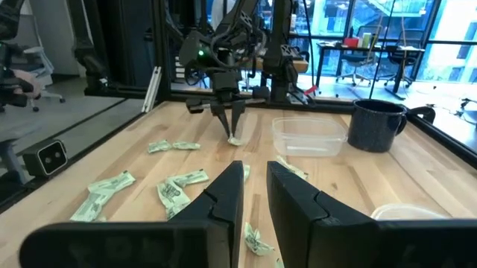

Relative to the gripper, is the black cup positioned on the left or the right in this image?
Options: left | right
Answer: right
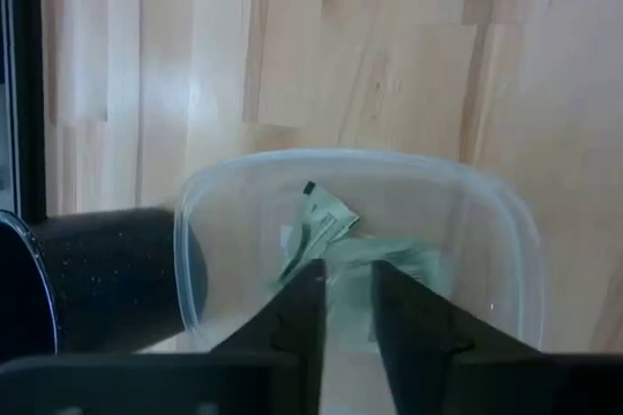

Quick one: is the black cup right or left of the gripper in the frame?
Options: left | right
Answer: left
